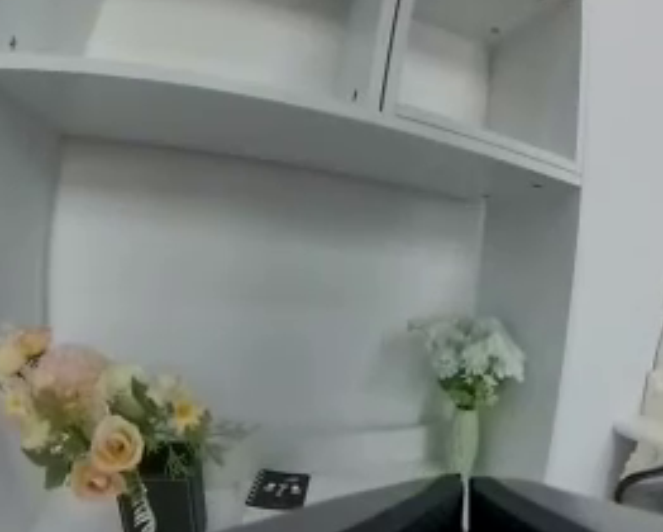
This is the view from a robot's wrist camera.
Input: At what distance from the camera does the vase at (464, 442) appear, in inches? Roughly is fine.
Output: Its depth is about 22in.
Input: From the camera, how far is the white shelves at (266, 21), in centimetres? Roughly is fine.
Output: Somewhere near 59cm.
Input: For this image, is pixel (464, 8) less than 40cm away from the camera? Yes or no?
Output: no
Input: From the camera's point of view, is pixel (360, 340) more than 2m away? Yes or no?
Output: no
